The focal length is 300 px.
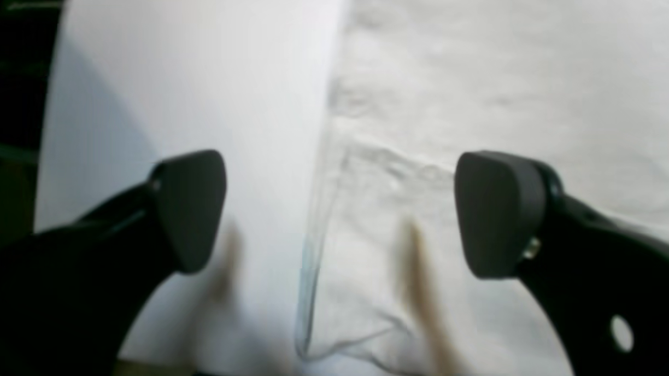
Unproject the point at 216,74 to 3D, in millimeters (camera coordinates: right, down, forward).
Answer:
(-74, -72, 189)

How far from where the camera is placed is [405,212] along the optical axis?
0.18 metres

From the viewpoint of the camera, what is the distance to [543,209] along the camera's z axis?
0.209 feet

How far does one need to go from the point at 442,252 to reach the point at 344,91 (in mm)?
117

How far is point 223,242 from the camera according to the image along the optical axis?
0.19m

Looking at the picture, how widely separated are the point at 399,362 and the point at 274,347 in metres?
0.08

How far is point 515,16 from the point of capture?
0.577 feet

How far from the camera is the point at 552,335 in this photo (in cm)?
17.7

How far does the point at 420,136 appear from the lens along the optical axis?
0.18 metres

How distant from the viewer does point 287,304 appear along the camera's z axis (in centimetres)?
19.1

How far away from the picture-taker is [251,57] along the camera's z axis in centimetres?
18.7

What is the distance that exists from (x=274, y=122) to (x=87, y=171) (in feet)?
0.42

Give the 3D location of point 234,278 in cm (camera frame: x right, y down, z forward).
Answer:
(-6.4, 5.9, 19.3)

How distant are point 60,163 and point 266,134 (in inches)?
5.50

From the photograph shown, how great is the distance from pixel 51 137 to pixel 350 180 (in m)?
0.20

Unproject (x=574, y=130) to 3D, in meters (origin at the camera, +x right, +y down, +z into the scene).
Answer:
(0.145, -0.035, 0.174)

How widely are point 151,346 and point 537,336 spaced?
0.816 feet

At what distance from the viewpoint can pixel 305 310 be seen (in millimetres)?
191
